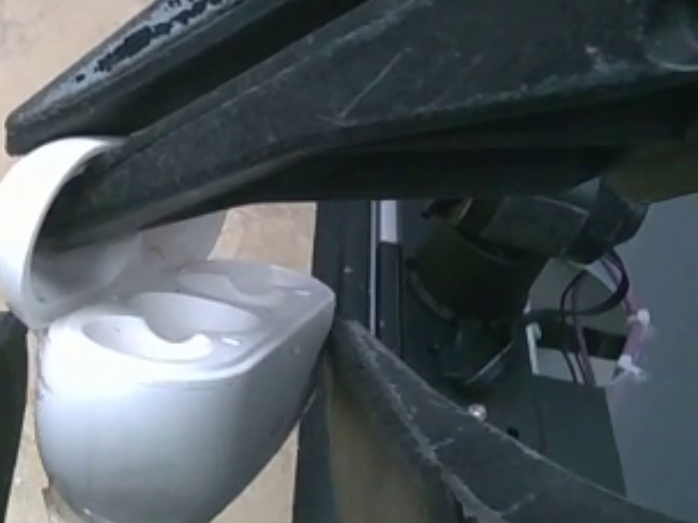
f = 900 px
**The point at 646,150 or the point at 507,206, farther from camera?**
The point at 507,206

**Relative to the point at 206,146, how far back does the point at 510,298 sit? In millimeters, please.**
393 mm

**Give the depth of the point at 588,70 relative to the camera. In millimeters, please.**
78 mm

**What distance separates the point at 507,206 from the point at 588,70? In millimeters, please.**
342 mm

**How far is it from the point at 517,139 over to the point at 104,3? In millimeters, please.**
582 mm

